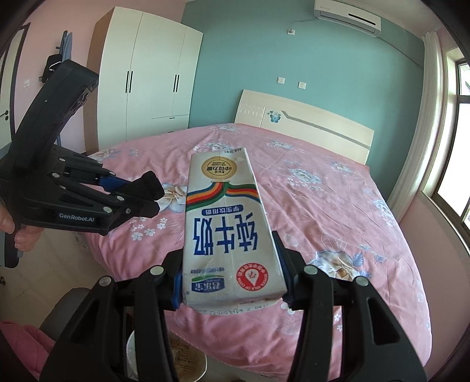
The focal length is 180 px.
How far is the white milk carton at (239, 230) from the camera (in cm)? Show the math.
Actual size ≈ 4.6 cm
Edges: (184, 236), (270, 227)
Size in the image = √((270 - 184)² + (236 - 227)²) = 86 px
Depth = focal length · actual size / size in the image = 180 · 4.6 / 86 = 9.6 cm
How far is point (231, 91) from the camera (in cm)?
225.7
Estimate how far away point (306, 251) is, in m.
0.471
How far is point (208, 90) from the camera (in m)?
2.400
